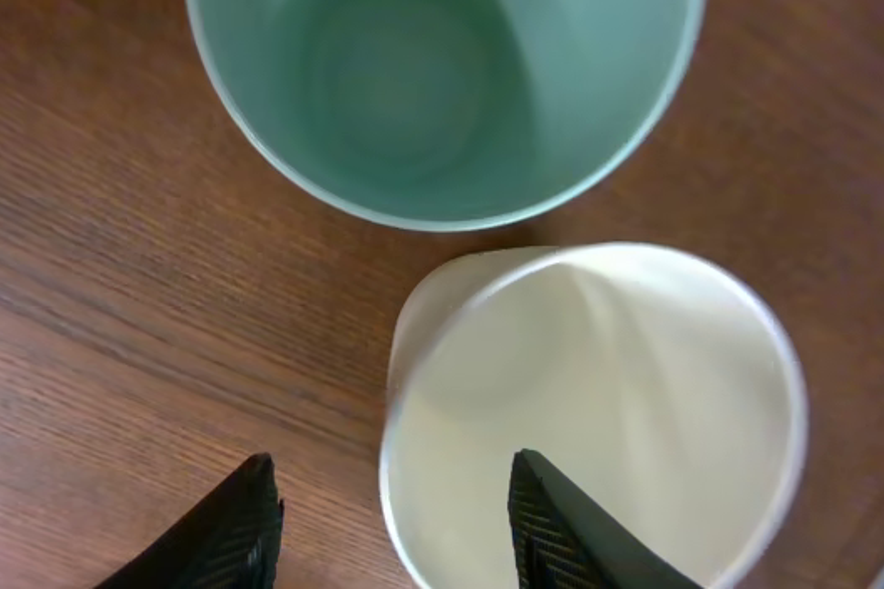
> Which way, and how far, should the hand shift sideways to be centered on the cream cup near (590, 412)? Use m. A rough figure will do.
0.06 meters to the right
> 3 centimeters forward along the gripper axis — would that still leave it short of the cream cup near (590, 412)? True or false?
true
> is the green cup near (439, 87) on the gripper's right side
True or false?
true
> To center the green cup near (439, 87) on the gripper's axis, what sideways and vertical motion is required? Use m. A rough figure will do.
0.01 meters to the right, then 0.05 meters up
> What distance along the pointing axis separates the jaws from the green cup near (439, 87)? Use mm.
104 millimeters
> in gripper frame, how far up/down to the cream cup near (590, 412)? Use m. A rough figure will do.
0.04 meters down
